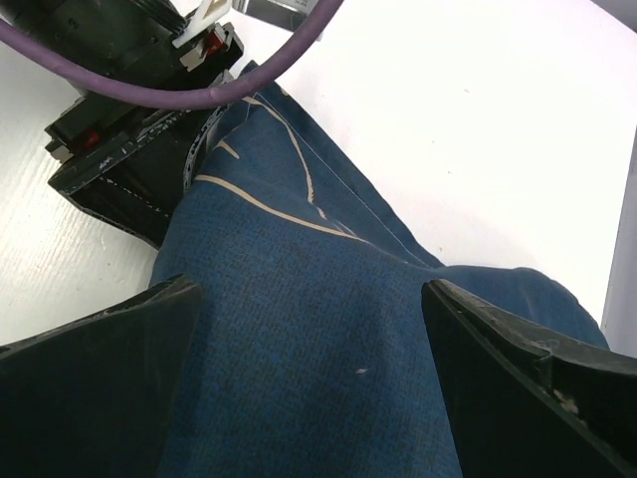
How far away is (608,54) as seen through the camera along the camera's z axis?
0.46 meters

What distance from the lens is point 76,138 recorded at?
0.18 m

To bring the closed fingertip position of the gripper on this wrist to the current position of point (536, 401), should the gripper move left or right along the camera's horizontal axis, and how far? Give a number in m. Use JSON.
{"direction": "right", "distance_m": 0.045}

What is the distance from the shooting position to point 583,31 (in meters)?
0.45

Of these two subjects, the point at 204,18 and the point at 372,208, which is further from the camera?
the point at 372,208

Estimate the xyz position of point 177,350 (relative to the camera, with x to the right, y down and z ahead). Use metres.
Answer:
(-0.045, 0.037, 0.127)

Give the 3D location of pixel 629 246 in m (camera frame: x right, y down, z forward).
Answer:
(0.367, 0.012, 0.452)

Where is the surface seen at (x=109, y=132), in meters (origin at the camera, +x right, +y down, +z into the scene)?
(-0.096, -0.048, 0.180)

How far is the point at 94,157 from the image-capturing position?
0.589 feet

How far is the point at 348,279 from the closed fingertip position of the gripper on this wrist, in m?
0.04

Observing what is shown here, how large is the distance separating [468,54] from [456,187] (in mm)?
142

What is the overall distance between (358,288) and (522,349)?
4.45 inches

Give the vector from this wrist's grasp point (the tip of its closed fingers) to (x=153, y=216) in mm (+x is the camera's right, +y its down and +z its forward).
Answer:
(-88, -30, 69)

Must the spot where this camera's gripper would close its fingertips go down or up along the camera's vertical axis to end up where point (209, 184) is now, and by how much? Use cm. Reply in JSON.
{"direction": "up", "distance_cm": 4.4}

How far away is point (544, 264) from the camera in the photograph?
16.13 inches

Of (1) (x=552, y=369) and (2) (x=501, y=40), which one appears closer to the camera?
(1) (x=552, y=369)

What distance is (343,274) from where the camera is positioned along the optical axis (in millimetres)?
191

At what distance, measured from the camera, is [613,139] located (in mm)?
457

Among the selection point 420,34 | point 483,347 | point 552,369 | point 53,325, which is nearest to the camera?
point 552,369

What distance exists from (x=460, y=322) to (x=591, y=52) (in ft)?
1.66

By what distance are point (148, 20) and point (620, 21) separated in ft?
1.86

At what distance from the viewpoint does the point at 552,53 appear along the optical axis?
0.43 metres

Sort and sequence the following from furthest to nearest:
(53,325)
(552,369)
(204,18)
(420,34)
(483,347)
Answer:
(420,34)
(53,325)
(204,18)
(483,347)
(552,369)

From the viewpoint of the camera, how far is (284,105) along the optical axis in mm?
297

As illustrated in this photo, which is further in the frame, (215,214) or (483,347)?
(215,214)

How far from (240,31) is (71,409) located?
32.1 cm

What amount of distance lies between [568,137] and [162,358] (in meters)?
0.48
